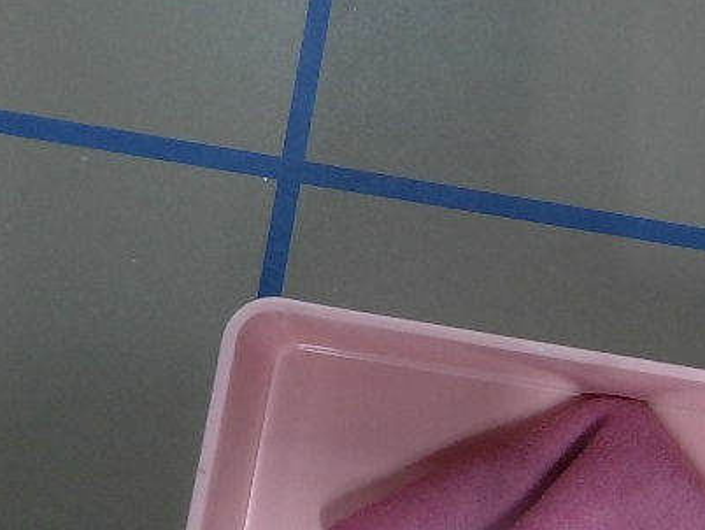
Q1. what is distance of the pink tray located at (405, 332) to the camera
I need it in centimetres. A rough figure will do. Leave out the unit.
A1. 25

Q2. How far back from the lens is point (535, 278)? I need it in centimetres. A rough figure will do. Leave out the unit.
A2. 36

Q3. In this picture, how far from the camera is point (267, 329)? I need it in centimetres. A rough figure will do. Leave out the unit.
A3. 28

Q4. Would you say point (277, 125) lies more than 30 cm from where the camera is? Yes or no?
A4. Yes.

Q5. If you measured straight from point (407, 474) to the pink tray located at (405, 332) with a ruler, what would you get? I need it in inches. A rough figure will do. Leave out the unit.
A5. 5

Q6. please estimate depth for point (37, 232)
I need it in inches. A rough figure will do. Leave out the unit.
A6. 14

